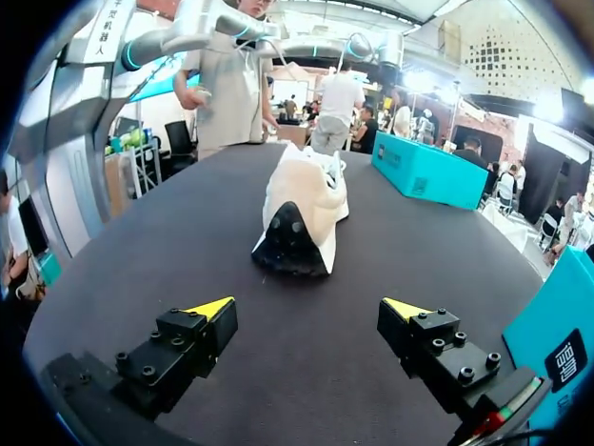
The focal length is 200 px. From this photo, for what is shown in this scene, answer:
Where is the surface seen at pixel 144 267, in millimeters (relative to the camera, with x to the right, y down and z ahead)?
(-196, 54, 196)

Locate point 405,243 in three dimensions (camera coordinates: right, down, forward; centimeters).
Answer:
(17.3, 3.2, 28.4)

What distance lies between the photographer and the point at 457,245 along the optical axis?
0.940ft

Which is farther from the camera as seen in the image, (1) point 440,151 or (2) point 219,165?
(1) point 440,151

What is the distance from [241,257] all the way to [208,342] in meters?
0.163

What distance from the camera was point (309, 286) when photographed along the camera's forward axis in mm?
204

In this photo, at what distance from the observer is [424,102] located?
3742 mm

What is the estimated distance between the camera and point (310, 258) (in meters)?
0.197

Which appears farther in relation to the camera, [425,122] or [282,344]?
[425,122]

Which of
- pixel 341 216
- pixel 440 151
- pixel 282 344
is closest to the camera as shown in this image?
pixel 282 344

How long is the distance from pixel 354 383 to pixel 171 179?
57.9 cm

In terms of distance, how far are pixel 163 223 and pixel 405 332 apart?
0.349 metres

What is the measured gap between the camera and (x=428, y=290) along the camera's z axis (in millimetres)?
199

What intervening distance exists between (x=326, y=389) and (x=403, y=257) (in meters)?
0.206

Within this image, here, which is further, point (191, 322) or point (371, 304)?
point (371, 304)

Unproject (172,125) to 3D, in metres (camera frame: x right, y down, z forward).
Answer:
(-1.329, -1.035, 1.643)

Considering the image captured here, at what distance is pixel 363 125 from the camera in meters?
2.618

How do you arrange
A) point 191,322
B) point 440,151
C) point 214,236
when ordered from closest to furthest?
point 191,322 < point 214,236 < point 440,151

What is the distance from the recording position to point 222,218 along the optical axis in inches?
12.15

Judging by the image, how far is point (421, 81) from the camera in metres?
3.540

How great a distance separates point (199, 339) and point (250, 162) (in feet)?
2.011

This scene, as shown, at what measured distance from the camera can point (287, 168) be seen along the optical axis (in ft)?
0.562

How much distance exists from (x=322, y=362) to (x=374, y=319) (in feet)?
0.226
